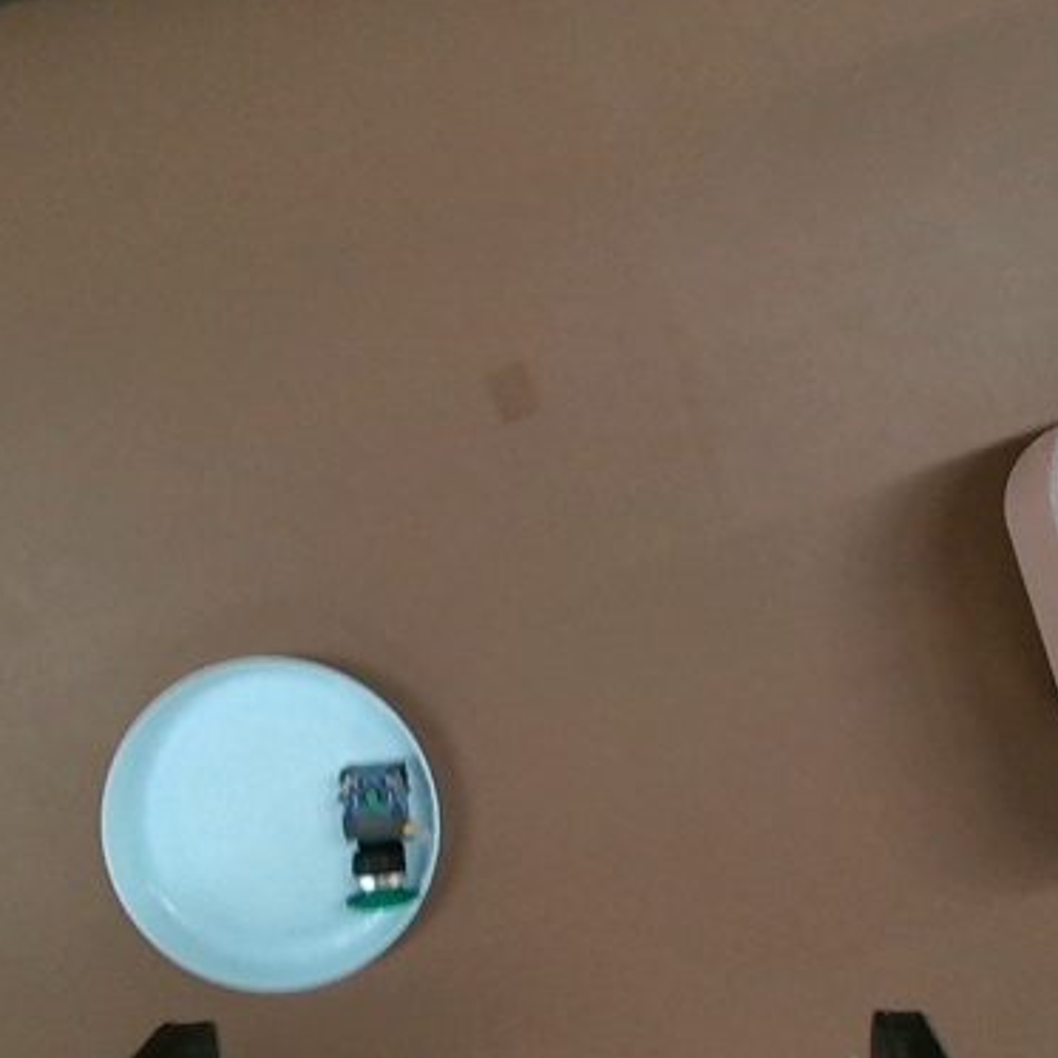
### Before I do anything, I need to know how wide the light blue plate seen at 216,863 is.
I'd say 7.3 inches.

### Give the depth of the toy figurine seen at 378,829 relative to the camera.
23.3 inches.

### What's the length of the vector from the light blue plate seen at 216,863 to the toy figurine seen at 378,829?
Just about 4.1 inches.

